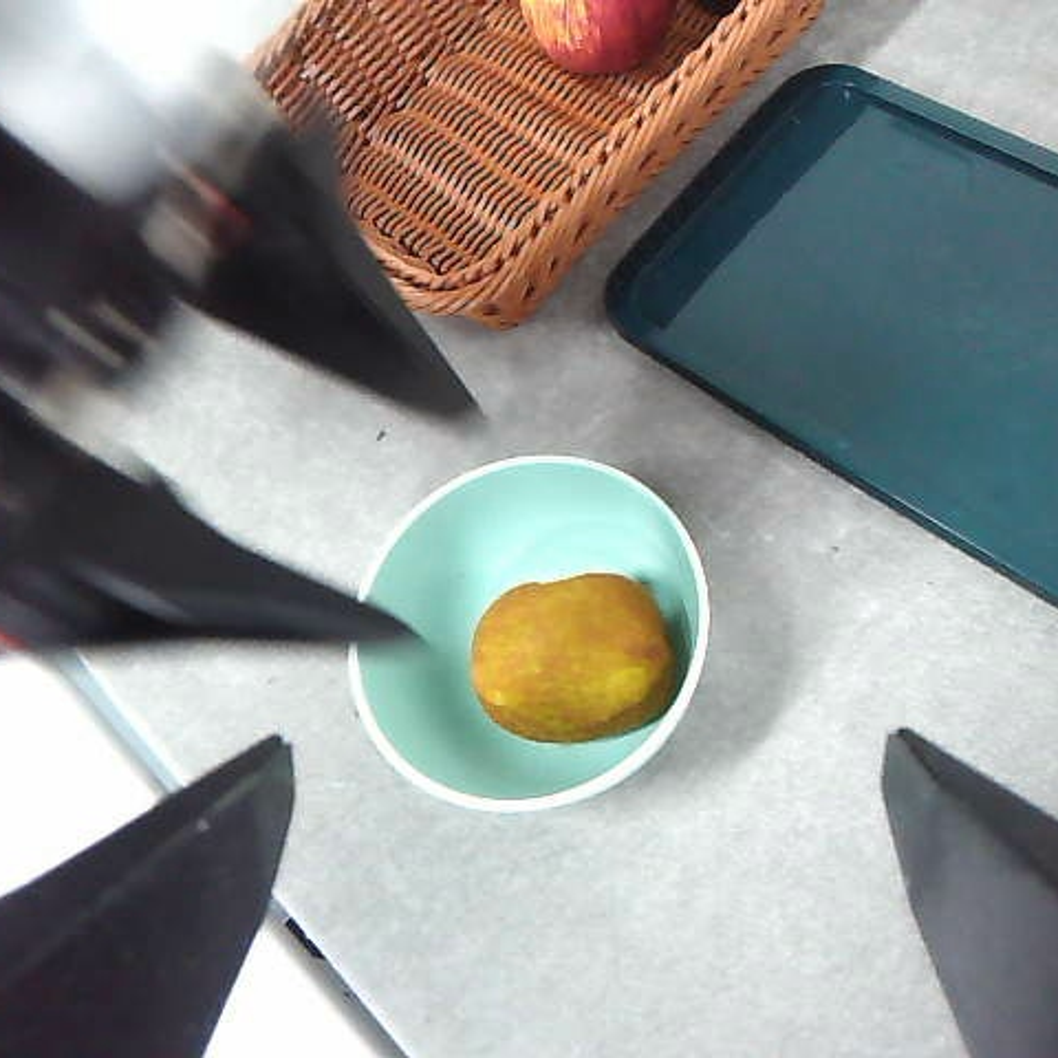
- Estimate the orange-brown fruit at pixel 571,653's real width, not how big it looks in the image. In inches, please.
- 2.6 in
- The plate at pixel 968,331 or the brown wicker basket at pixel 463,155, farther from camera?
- the brown wicker basket
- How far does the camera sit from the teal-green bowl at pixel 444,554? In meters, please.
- 0.361 m
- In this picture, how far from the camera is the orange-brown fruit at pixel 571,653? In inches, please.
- 12.6 in
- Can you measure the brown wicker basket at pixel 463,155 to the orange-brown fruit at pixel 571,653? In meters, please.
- 0.272 m
